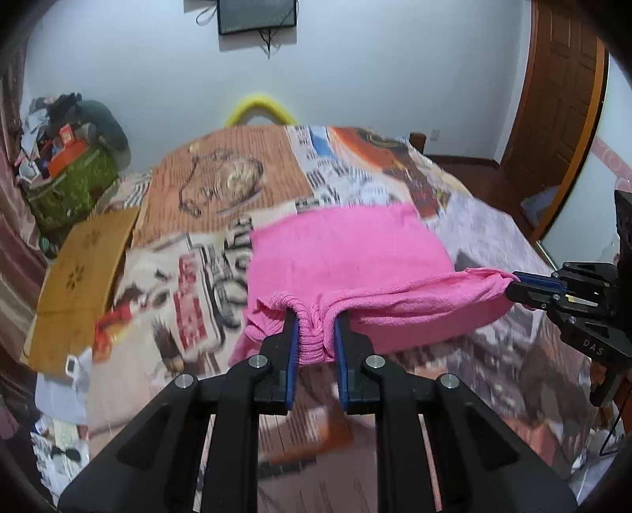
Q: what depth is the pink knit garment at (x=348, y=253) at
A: approx. 30.4 cm
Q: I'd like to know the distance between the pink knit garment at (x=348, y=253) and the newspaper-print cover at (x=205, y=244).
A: approx. 29.5 cm
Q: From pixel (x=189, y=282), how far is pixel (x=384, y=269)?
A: approx. 28.9 cm
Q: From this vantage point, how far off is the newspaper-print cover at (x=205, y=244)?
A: approx. 44.4 cm
